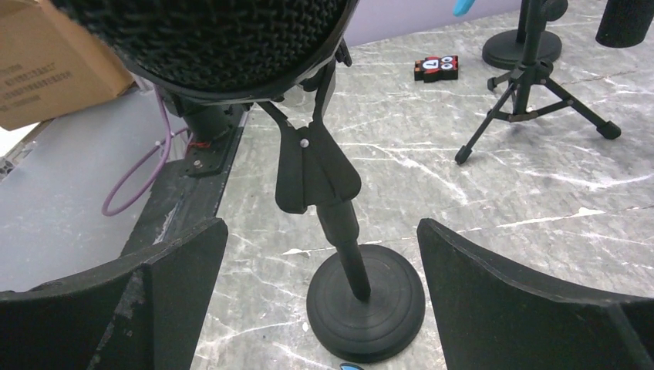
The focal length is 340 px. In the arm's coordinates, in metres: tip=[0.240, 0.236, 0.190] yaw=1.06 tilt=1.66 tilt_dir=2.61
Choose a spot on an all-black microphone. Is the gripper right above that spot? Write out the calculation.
All-black microphone: at (628, 17)
Going straight down, the gripper lands at: (372, 358)
Gap right in the picture ≈ 0.276 m
Gap up in the picture ≈ 0.237 m
Picture right, in the arm's axes = (cos(yaw), sin(yaw)) = (cos(1.06), sin(1.06)) = (0.489, 0.872)
Picture up, in the arm's axes = (-sin(yaw), cos(yaw)) = (-0.872, 0.489)
Move = gap right * picture right + gap up * picture up = 0.276 * (0.489, 0.872) + 0.237 * (-0.872, 0.489) = (-0.072, 0.357) m
Goal = tip + move = (0.240, 0.236) + (-0.072, 0.357) = (0.168, 0.593) m
Distance to move = sqrt((-0.072)^2 + 0.357^2) = 0.364 m
Lined up (within 0.02 m)? 0.364 >= 0.02, so no
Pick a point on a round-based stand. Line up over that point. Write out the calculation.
Round-based stand: at (364, 331)
Going straight down, the gripper lands at: (372, 358)
Gap right in the picture ≈ -0.006 m
Gap up in the picture ≈ 0.022 m
Picture right, in the arm's axes = (cos(yaw), sin(yaw)) = (cos(1.06), sin(1.06)) = (0.489, 0.872)
Picture up, in the arm's axes = (-sin(yaw), cos(yaw)) = (-0.872, 0.489)
Move = gap right * picture right + gap up * picture up = -0.006 * (0.489, 0.872) + 0.022 * (-0.872, 0.489) = (-0.022, 0.006) m
Goal = tip + move = (0.240, 0.236) + (-0.022, 0.006) = (0.218, 0.242) m
Distance to move = sqrt((-0.022)^2 + 0.006^2) = 0.023 m
Already lined up (within 0.02 m)? 0.023 >= 0.02, so no
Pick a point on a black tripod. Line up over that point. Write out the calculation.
Black tripod: at (530, 73)
Going straight down, the gripper lands at: (372, 358)
Gap right in the picture ≈ 0.208 m
Gap up in the picture ≈ 0.257 m
Picture right, in the arm's axes = (cos(yaw), sin(yaw)) = (cos(1.06), sin(1.06)) = (0.489, 0.872)
Picture up, in the arm's axes = (-sin(yaw), cos(yaw)) = (-0.872, 0.489)
Move = gap right * picture right + gap up * picture up = 0.208 * (0.489, 0.872) + 0.257 * (-0.872, 0.489) = (-0.122, 0.307) m
Goal = tip + move = (0.240, 0.236) + (-0.122, 0.307) = (0.118, 0.543) m
Distance to move = sqrt((-0.122)^2 + 0.307^2) = 0.330 m
Already lined up (within 0.02 m)? 0.330 >= 0.02, so no
